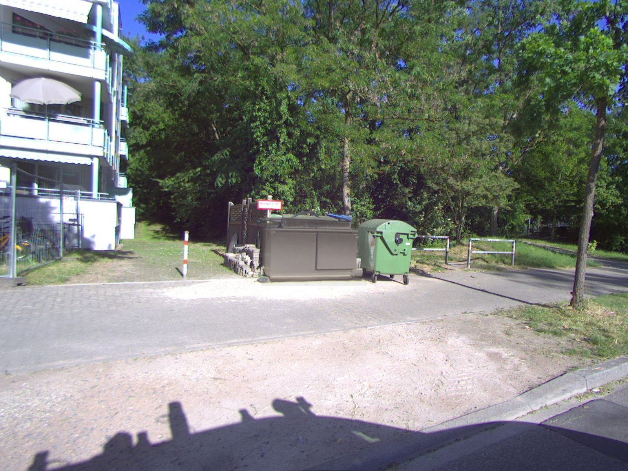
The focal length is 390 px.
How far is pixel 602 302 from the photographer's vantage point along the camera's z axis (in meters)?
7.43

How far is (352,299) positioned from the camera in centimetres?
691

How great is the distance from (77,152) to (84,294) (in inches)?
432

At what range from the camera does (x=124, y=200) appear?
84.8 feet

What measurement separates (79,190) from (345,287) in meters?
11.8

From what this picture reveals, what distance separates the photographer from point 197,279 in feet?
26.0

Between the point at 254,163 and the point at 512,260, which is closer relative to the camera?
the point at 254,163

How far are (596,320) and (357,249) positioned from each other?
636 cm

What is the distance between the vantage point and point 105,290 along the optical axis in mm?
6546

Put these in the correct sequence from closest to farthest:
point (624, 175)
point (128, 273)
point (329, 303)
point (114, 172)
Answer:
point (329, 303) < point (128, 273) < point (624, 175) < point (114, 172)

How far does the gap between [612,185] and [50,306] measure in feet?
101

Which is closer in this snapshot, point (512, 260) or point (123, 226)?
point (512, 260)

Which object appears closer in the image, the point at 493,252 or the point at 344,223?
the point at 344,223

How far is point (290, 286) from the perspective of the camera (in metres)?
7.91

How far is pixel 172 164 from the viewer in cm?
2339

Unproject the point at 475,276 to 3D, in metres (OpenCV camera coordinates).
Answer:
(4.43, 1.09, 10.43)

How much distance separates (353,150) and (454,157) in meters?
4.09

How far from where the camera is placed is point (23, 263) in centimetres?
880

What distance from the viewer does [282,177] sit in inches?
522

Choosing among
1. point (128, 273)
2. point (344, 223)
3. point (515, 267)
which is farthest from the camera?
point (515, 267)

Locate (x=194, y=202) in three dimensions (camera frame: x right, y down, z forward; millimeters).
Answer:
(-5956, -1606, 19647)

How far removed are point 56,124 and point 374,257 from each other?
1292 cm

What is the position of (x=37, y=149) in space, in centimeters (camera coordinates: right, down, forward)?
(-1003, -300, 1448)
